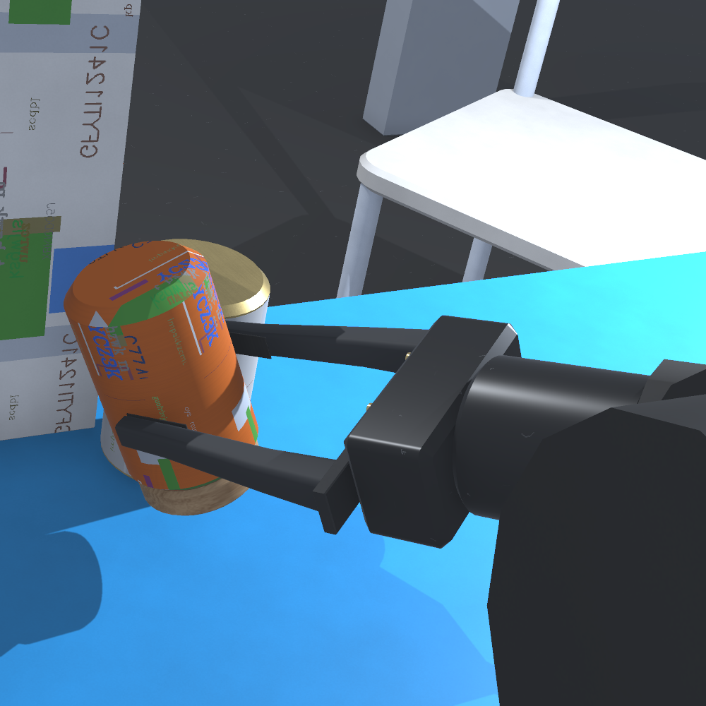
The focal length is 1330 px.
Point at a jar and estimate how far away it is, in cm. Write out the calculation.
Position in the image: (162, 362)
Opposite edges: (120, 248), (222, 506)
Apparent span = sqrt((222 - 120)^2 + (506 - 248)^2) = 277 px
Actual span ≈ 12.5 cm
Distance = focal length * actual span / apparent span = 1330 * 12.5 / 277 = 60.0 cm
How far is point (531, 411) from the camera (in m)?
0.478
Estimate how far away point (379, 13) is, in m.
3.512
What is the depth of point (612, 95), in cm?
330.3
